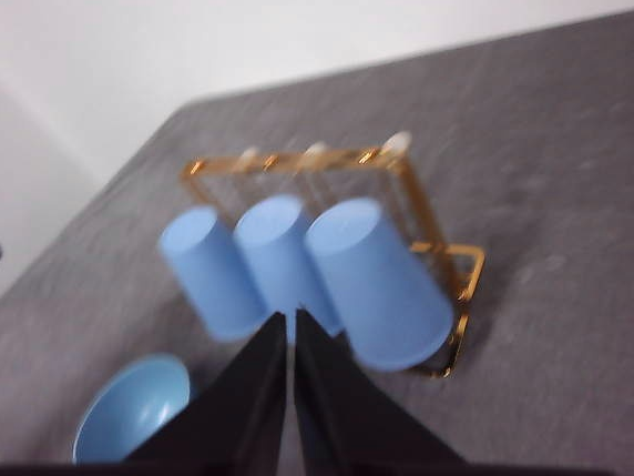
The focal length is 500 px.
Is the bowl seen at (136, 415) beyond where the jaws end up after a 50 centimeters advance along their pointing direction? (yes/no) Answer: no
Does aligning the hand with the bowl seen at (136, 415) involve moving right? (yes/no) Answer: no
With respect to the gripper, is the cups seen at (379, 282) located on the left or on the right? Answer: Right, that's it.
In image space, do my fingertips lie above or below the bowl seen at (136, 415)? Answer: In the image, the fingertips are above the bowl seen at (136, 415).
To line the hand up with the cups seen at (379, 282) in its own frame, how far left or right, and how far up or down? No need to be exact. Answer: It's 6 centimeters to the right and 9 centimeters down.
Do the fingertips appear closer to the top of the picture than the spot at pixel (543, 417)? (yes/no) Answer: Yes.
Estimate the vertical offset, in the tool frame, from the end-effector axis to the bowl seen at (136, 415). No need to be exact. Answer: The gripper's vertical error to the bowl seen at (136, 415), expressed in its own frame, is 29 centimeters down.
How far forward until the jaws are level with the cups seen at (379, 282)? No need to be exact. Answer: Roughly 19 centimeters ahead of the tips.
